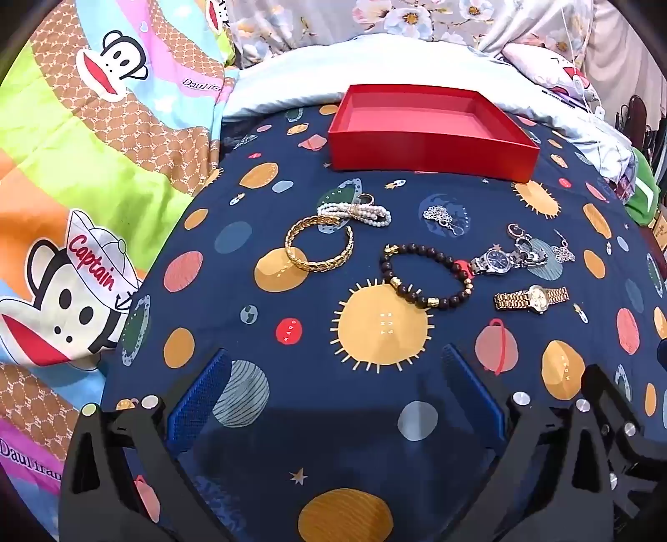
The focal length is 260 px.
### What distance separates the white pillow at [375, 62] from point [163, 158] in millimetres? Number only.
627

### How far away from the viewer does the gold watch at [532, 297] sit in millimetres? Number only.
152

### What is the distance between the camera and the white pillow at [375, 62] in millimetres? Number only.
558

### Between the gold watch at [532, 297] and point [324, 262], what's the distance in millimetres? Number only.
166

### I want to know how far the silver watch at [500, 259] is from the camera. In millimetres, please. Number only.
177

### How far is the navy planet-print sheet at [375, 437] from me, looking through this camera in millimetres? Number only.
125

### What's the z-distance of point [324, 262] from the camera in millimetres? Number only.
195

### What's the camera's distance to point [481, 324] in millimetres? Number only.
155

